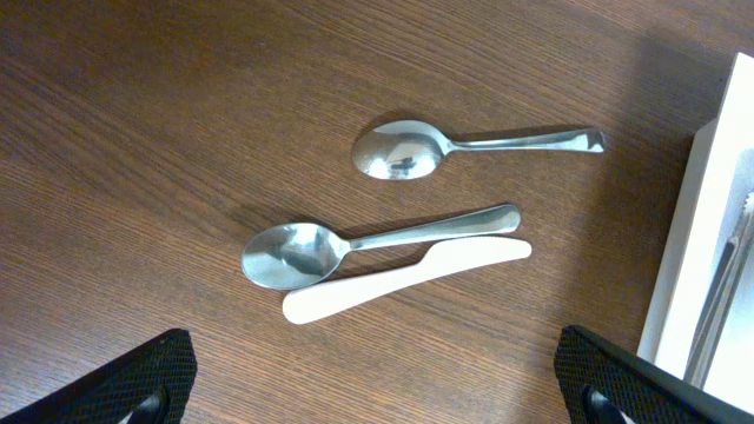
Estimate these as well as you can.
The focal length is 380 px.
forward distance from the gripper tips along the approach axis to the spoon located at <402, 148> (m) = 0.19
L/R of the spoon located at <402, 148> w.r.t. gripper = right
